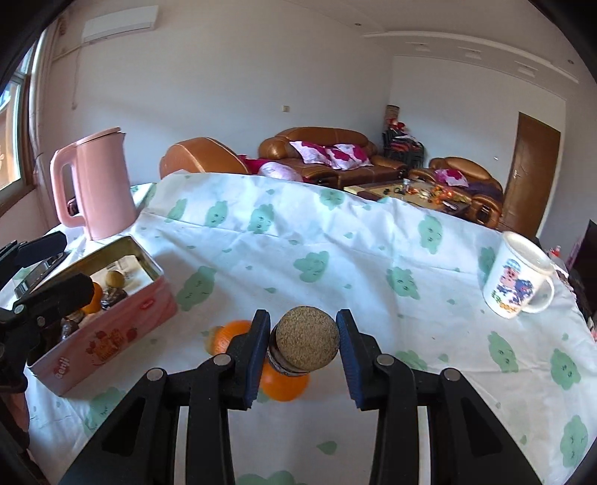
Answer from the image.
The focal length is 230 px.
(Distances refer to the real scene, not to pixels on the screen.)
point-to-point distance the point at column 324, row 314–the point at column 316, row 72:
11 feet.
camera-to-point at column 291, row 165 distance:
7 feet.
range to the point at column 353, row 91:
10 feet.
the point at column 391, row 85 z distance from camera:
11 feet.
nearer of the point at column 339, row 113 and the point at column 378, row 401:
The point at column 378, row 401.
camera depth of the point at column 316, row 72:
8 feet.
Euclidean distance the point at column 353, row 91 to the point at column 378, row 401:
13 feet.
